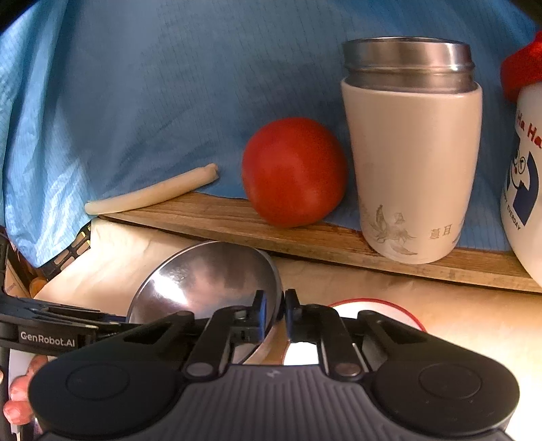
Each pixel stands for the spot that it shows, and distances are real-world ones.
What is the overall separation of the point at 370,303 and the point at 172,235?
0.247m

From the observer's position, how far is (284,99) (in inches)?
5.87

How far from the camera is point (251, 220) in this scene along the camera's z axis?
0.621 feet

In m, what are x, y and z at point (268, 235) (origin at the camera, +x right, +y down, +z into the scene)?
(-0.005, 0.000, 0.173)

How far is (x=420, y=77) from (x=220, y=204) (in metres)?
0.190

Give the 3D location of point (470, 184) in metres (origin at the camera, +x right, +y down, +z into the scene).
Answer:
(0.091, -0.024, 0.088)

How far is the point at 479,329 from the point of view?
0.384ft

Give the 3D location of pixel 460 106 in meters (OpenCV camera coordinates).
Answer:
(0.066, -0.046, 0.062)

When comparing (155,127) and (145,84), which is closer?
(145,84)

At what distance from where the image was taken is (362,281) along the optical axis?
181 millimetres

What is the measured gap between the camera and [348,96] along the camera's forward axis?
0.298 feet

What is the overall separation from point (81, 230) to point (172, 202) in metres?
0.255

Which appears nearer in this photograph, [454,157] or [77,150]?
[454,157]

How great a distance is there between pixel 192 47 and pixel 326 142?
0.147 metres

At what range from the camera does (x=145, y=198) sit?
0.257 meters

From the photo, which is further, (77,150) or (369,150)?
(77,150)

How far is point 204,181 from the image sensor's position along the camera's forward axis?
0.807 ft

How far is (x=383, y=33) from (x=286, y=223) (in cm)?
13.1

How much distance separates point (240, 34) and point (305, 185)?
0.110 meters

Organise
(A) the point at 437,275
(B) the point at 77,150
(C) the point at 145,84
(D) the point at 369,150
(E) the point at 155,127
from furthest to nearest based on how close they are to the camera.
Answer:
(B) the point at 77,150, (E) the point at 155,127, (C) the point at 145,84, (A) the point at 437,275, (D) the point at 369,150

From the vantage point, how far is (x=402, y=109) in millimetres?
73

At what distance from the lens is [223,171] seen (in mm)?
242

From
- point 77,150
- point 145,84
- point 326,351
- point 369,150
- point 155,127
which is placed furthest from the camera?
point 77,150
